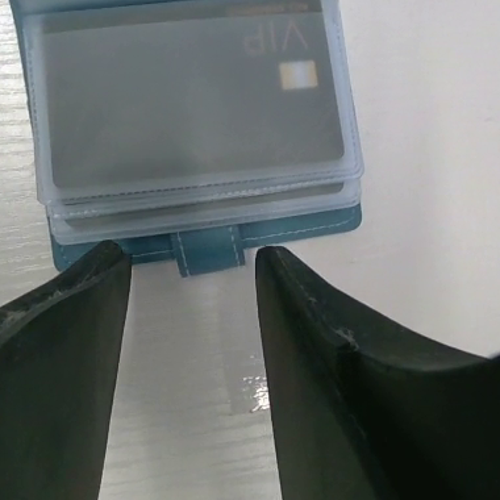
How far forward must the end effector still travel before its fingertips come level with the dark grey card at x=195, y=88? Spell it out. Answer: four centimetres
